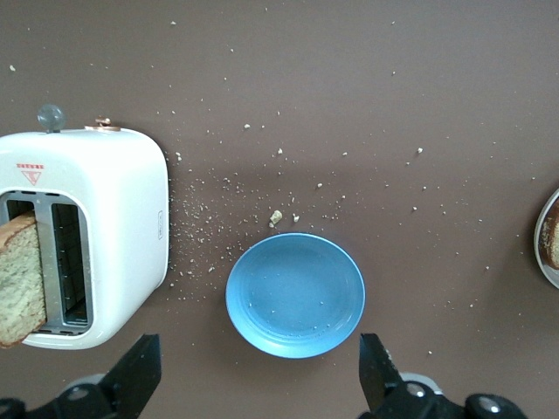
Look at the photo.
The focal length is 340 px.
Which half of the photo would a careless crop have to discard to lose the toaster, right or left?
Left.

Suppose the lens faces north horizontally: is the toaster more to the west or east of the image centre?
West.

